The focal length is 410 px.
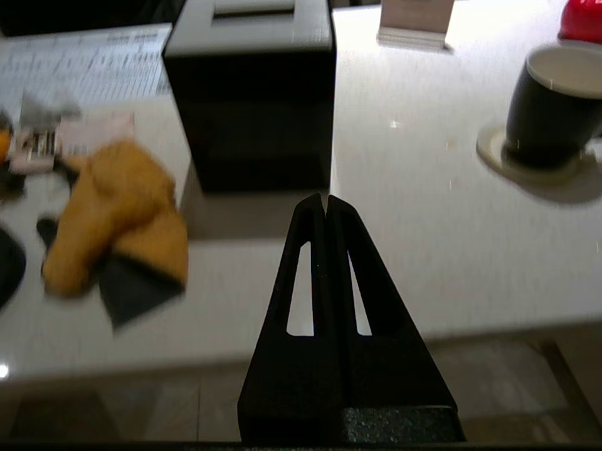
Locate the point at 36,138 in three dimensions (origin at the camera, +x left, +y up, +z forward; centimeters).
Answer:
(28.5, 9.3, 43.0)

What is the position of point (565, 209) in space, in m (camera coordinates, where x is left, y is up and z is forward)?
(-0.246, 0.015, 0.386)

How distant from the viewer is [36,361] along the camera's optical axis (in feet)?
0.928

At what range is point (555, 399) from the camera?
1035mm

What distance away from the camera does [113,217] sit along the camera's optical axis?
315 mm

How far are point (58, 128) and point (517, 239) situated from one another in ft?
1.592

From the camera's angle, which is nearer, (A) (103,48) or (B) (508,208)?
(B) (508,208)

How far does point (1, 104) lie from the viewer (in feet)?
1.599

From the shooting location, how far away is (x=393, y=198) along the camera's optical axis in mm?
400

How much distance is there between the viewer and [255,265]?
0.347m

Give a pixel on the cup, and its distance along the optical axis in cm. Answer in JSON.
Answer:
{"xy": [565, 106], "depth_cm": 36.6}

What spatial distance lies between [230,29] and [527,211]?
0.306 m

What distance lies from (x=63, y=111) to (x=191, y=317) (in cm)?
32.2

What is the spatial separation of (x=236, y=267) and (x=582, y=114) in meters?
0.333

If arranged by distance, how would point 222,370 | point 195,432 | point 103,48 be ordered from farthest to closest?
1. point 195,432
2. point 103,48
3. point 222,370

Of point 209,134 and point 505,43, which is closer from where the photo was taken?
point 209,134

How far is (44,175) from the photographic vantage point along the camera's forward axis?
39.9cm

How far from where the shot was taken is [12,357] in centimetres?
28.4
